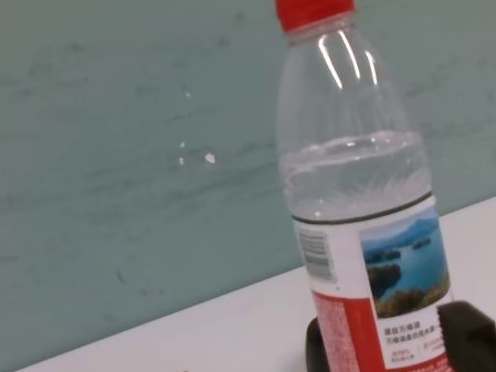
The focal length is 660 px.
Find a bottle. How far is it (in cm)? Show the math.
Pixel: (354, 165)
Endpoints: (290, 209), (430, 178)
Size in the image = √((430 - 290)² + (209 - 178)²) = 143 px
True size ≈ 6.1 cm
Distance = focal length · true size / size in the image = 660 · 6.1 / 143 = 28.2 cm
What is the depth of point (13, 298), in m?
0.548
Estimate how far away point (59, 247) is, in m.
0.552
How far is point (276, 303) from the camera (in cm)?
55.3
